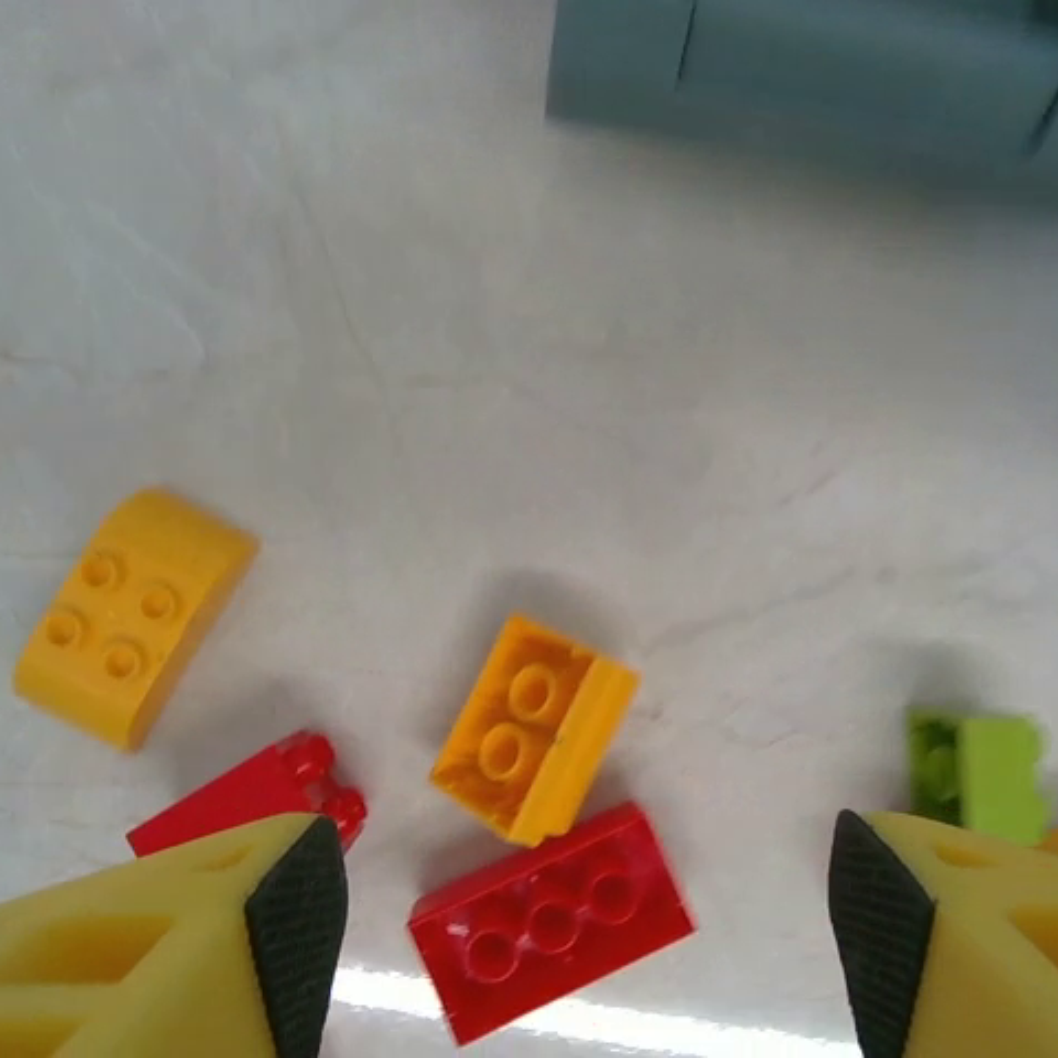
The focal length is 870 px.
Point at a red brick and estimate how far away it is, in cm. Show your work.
Pixel: (554, 918)
Opposite edges: (429, 977), (665, 862)
Span in the image = √((665 − 429)² + (977 − 862)²) = 263 px
True span ≈ 6.3 cm
Distance from the camera = focal length × true span ÷ span in the image = 870 × 6.3 ÷ 263 = 20.8 cm
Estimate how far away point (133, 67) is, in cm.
24.5
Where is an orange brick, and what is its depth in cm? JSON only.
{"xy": [532, 730], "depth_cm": 21.2}
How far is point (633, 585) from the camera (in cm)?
24.1
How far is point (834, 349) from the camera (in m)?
0.253
